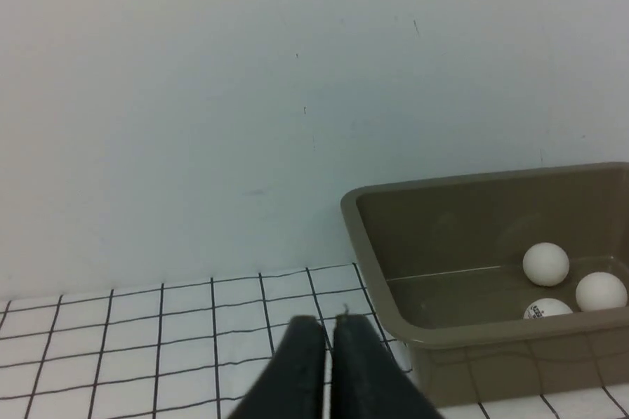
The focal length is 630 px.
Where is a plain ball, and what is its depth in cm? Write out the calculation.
Position in the image: (545, 263)
Endpoints: (545, 243), (545, 286)
Span in pixels = 286 − 243 = 43 px
Physical span ≈ 4.0 cm
Distance = focal length × physical span ÷ span in pixels = 630 × 4.0 ÷ 43 = 58.6 cm
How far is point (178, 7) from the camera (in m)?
0.52
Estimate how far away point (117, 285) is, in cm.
62.3
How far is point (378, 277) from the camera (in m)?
0.47
